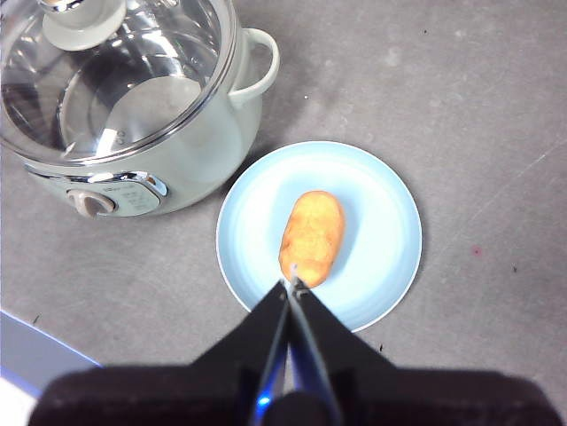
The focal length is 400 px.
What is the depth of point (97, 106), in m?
0.450
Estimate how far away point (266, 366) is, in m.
0.081
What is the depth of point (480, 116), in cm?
44.5
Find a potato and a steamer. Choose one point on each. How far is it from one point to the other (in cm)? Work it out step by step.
Potato: pixel (312, 234), depth ~ 35.6 cm
Steamer: pixel (134, 98), depth ~ 47.2 cm
Gap in the image plane ~ 25.5 cm
Depth gap = 47.2 - 35.6 = 11.6 cm
Distance = sqrt(gap in the image plane**2 + depth gap**2) = sqrt(25.5**2 + 11.6**2) = 28.0 cm
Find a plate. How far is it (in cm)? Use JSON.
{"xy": [381, 214], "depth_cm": 41.2}
